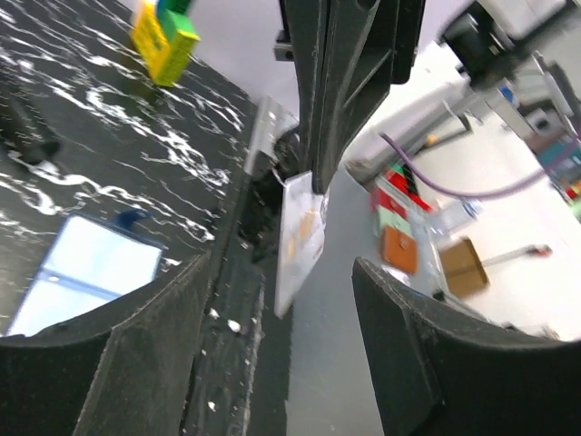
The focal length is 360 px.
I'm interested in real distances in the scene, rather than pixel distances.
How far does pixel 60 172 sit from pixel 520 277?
2591 mm

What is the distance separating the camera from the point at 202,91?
2.070 feet

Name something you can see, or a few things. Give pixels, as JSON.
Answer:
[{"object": "card", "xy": [300, 241]}]

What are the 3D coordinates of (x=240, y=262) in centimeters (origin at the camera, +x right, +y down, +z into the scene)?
(-5.9, 5.6, 48.2)

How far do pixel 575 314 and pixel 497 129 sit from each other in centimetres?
151.7

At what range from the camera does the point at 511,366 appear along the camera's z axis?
47 millimetres

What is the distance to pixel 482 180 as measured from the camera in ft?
8.881

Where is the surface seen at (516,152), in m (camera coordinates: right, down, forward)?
(1.718, -0.507, 2.591)

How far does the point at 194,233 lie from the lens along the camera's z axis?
456mm

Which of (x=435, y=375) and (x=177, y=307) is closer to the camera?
(x=435, y=375)

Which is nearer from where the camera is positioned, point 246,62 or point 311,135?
point 311,135

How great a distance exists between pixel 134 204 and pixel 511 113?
0.746 meters

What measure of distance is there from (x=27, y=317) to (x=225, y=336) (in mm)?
196

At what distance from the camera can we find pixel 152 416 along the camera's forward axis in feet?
0.282

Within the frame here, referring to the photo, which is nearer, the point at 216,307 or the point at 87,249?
the point at 87,249

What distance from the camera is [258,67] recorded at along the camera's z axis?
0.710 metres

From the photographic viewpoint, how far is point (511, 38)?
0.400 meters

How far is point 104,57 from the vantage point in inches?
20.34
